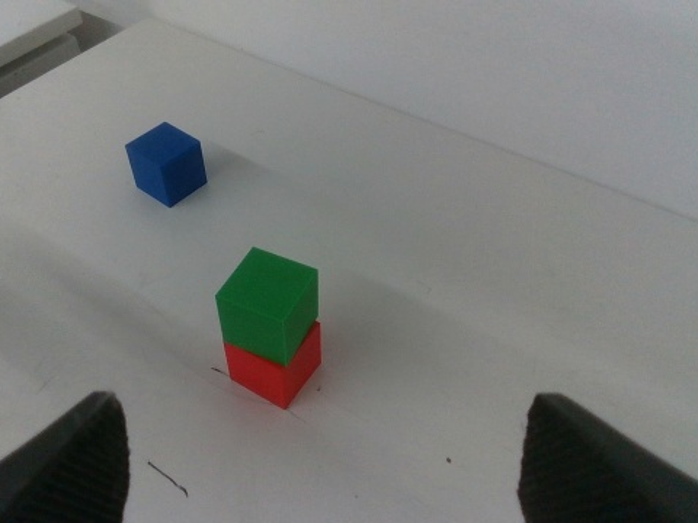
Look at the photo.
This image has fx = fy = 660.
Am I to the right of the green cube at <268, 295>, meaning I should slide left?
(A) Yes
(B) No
A
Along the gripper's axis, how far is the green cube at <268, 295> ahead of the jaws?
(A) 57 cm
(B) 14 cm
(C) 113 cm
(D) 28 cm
D
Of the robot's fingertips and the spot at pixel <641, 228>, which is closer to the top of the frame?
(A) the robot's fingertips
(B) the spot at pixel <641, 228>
B
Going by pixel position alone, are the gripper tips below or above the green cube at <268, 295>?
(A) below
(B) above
A
